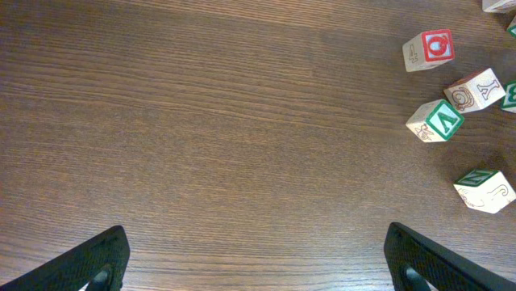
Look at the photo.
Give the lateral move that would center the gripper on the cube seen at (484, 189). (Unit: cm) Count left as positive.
-21.6

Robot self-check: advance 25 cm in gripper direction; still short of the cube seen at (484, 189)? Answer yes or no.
No.

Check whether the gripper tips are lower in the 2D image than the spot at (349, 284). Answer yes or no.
No.

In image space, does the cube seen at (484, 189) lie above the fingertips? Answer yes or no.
Yes.

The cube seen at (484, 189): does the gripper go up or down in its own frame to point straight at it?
down

